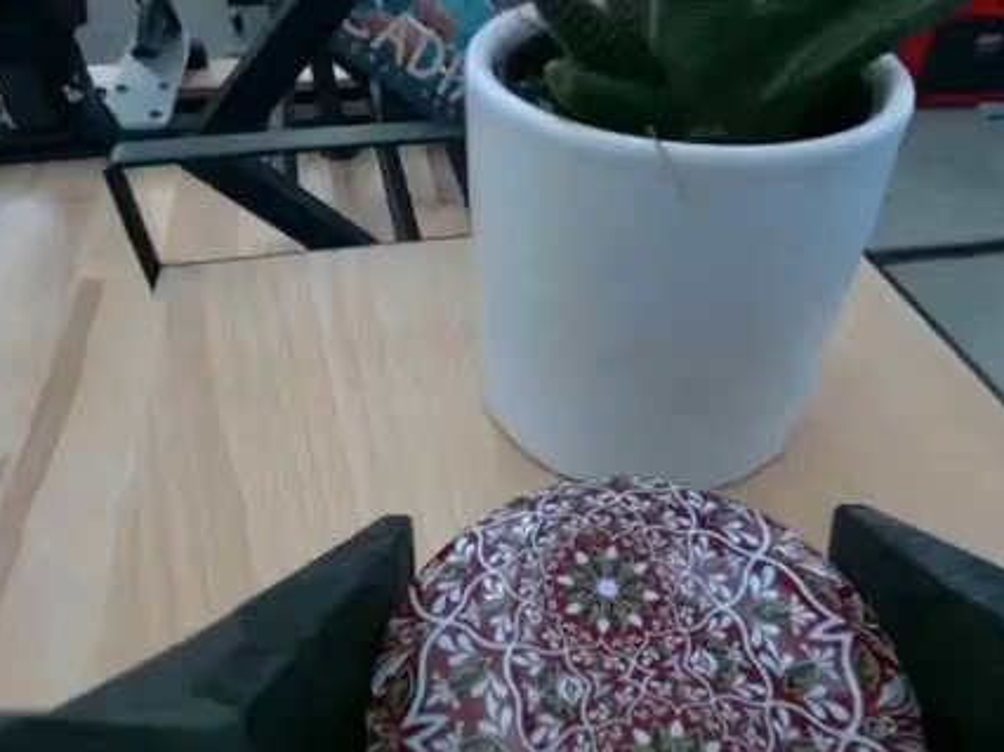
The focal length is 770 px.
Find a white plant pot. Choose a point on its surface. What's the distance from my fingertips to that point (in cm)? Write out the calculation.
Where the fingertips would meet: at (630, 554), depth ≈ 10.9 cm
White plant pot: at (670, 251), depth ≈ 11.9 cm
Forward = object depth − fingertip depth = 11.9 − 10.9 = 1.0 cm
Right of the fingertips ≈ 0.7 cm
Down from the fingertips ≈ -4.5 cm
Total distance = √(forward² + right² + down²) = √(1.0² + 0.7² + (-4.5)²) = 4.7 cm
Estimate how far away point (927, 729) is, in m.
0.079
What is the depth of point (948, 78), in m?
2.628
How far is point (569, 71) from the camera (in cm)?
12.2
